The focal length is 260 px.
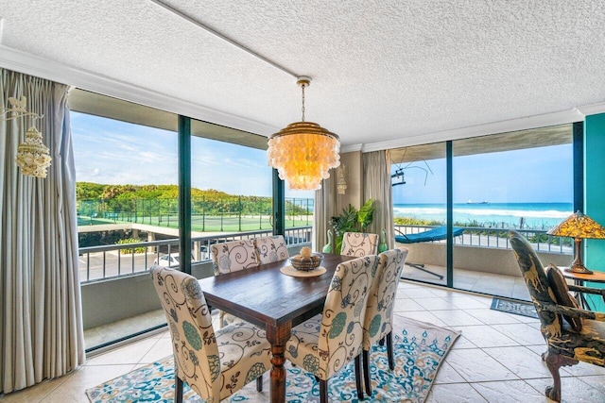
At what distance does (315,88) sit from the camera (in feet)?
7.94

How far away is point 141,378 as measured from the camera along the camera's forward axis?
6.43 ft

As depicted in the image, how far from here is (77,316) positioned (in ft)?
6.84

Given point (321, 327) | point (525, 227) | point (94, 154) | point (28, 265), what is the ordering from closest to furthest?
point (321, 327)
point (28, 265)
point (94, 154)
point (525, 227)

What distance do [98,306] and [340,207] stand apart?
3.88 meters

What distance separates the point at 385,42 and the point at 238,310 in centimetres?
194

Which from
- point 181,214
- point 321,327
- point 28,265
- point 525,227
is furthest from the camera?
point 525,227

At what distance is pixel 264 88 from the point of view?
2.43 metres

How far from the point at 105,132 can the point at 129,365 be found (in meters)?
2.14

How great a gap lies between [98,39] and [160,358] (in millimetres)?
2504

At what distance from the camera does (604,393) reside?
175 centimetres

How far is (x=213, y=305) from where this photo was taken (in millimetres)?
1690

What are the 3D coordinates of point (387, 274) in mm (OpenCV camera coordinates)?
(586, 504, 1784)

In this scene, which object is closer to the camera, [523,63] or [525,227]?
[523,63]

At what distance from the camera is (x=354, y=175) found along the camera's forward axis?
490 cm

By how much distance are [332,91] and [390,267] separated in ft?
5.58

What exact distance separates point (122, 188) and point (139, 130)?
0.65m

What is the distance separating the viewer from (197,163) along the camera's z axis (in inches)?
121

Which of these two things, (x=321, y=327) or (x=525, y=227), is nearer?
(x=321, y=327)

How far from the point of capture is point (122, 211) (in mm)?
2670

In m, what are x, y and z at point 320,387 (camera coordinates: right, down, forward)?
(0.11, 1.08, 1.49)

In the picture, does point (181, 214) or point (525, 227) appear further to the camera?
point (525, 227)

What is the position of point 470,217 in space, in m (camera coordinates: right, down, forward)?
(3.11, 0.30, 4.77)
